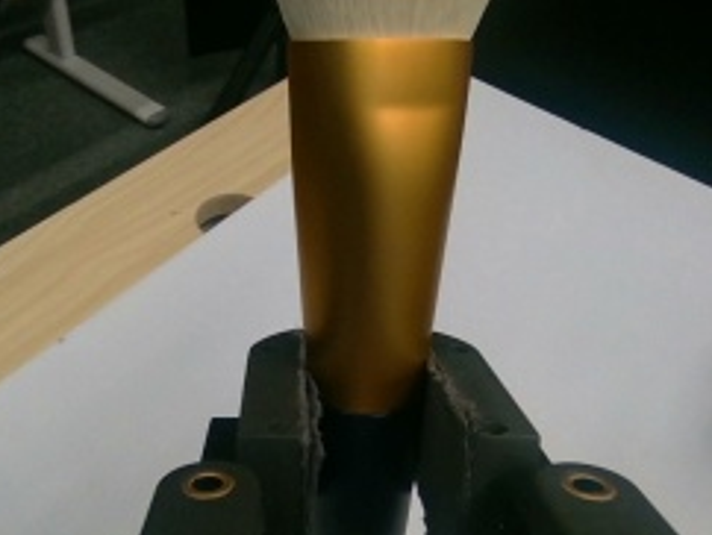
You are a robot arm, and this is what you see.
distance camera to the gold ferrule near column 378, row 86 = 2.9 in.
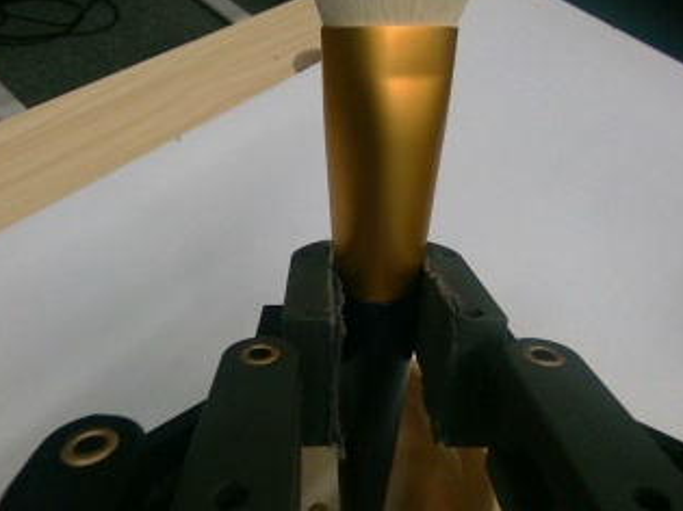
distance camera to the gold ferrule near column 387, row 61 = 2.9 in.
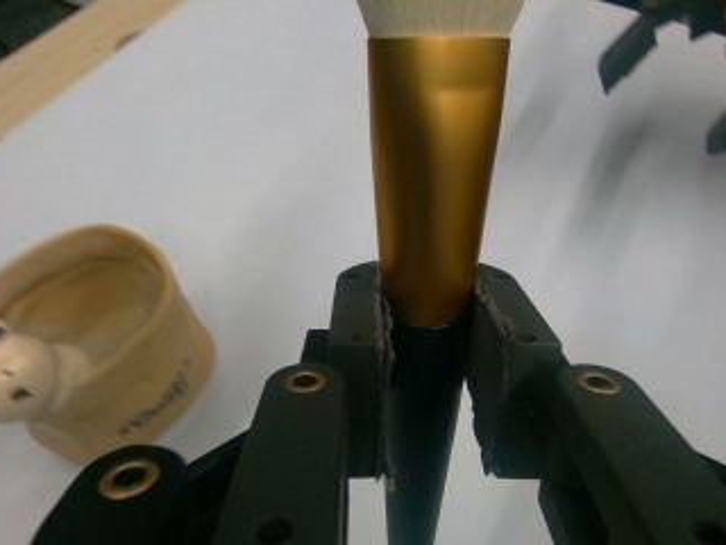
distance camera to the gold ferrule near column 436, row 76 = 2.9 in.
